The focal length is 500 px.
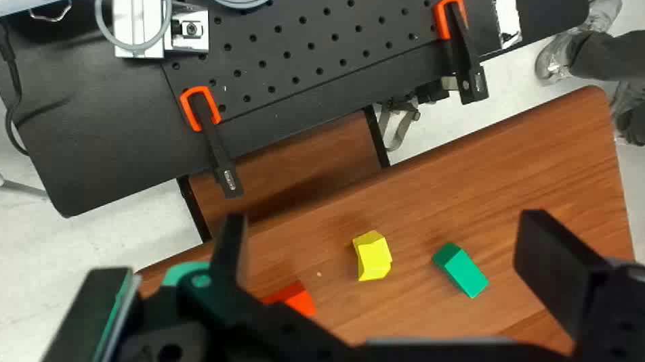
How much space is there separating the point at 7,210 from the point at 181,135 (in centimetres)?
88.9

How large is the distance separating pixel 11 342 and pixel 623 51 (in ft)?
5.62

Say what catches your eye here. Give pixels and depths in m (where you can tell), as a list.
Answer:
- orange block (293,299)
- black pegboard table (301,51): 0.499 m

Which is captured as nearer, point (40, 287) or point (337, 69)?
point (337, 69)

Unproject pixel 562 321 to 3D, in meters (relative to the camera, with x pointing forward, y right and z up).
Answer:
(0.138, 0.064, -0.038)

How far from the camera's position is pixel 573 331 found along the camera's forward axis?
13.4 cm

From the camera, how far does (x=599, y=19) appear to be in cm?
143.3

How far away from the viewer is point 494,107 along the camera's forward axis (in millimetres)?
1507

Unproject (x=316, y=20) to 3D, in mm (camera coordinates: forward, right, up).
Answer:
(497, -6, 162)

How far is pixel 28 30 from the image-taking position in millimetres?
426

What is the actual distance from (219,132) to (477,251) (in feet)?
1.13

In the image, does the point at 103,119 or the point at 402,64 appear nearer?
the point at 103,119

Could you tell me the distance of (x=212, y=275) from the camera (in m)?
0.12

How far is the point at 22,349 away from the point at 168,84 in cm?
106.9

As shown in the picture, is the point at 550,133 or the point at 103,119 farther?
the point at 550,133

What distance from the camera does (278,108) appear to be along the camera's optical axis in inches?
19.87

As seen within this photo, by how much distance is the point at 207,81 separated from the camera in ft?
1.57

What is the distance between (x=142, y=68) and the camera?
459mm
